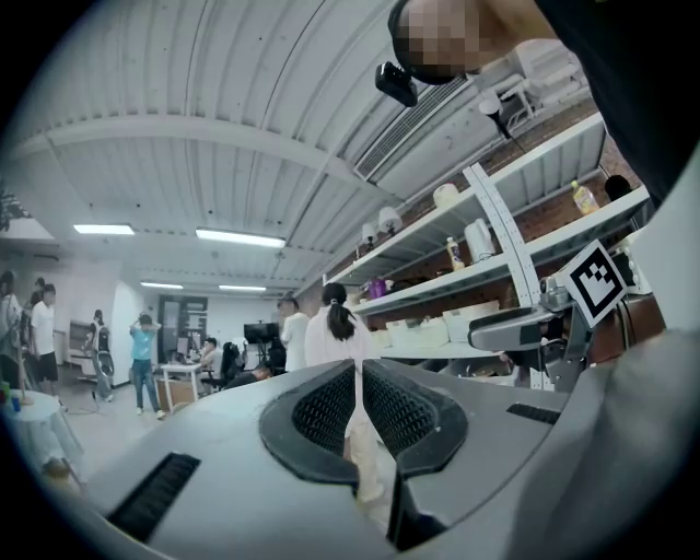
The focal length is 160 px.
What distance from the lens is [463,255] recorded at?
1393mm

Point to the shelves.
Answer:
[458, 282]

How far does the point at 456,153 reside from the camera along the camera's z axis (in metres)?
1.196

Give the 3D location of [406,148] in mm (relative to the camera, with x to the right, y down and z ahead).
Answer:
(455, -1161, 1226)

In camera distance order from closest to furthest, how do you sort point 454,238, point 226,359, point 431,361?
1. point 431,361
2. point 454,238
3. point 226,359

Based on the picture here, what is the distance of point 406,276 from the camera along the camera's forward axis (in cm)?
192.1

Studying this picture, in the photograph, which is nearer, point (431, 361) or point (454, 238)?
point (431, 361)

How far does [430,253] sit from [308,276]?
3710 millimetres

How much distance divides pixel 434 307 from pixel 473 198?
112.7cm

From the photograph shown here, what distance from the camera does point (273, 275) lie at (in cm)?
436.8

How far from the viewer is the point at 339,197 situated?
212.3 centimetres

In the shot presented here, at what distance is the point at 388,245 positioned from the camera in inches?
51.66

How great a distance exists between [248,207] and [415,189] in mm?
2129

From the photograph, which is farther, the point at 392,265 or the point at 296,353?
the point at 392,265

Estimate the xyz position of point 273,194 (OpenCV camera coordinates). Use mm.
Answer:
(-1027, -1058, 1842)

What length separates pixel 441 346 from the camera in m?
0.975

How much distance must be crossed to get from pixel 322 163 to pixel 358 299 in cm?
140.1

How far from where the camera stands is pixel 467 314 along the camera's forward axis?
2.907ft
